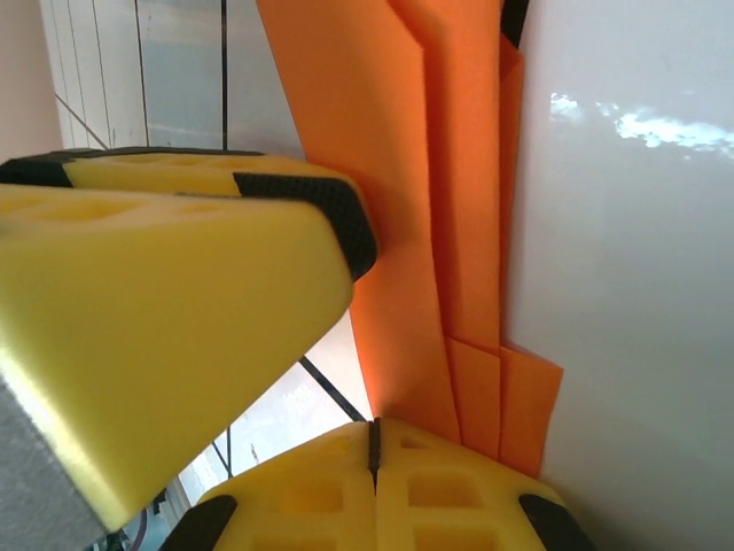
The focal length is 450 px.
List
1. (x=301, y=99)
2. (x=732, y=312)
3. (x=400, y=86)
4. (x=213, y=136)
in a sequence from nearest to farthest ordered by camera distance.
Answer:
(x=732, y=312)
(x=400, y=86)
(x=301, y=99)
(x=213, y=136)

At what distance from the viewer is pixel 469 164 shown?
6.4cm

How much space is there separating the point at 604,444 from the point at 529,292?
0.074ft

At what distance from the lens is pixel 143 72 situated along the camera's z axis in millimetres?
203

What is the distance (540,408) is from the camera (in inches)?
2.65

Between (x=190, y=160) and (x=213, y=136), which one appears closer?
(x=190, y=160)

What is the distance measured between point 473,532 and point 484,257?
0.037 m

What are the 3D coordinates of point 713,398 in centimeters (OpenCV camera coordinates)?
(3.8, 1.3, 4.9)

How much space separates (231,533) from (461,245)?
0.163ft

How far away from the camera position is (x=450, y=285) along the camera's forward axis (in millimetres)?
72

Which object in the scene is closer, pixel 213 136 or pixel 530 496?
pixel 530 496

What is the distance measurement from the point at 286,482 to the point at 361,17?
7.3cm

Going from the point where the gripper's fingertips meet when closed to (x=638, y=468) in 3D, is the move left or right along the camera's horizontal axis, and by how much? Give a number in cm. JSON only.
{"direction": "right", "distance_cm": 3.3}

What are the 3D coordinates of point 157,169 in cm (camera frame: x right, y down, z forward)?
(-3.9, -2.1, 8.4)

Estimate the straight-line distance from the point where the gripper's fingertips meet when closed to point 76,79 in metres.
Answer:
0.411

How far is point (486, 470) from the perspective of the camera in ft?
0.228

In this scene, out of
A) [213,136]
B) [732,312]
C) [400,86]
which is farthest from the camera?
[213,136]

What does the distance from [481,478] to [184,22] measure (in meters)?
0.167

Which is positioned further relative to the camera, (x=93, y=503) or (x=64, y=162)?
(x=64, y=162)

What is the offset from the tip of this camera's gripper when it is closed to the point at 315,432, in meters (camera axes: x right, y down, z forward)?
(-0.017, 0.009, 0.036)

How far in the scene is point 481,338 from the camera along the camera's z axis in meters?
0.071

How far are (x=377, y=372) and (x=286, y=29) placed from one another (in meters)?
0.070

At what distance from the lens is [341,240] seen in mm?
76

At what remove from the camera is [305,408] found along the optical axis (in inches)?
5.18

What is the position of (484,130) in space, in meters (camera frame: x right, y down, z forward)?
(0.016, -0.020, 0.061)

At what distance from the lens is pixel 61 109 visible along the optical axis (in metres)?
0.491

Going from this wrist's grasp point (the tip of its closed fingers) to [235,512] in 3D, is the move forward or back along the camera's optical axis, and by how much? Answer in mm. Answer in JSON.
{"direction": "back", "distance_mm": 33}
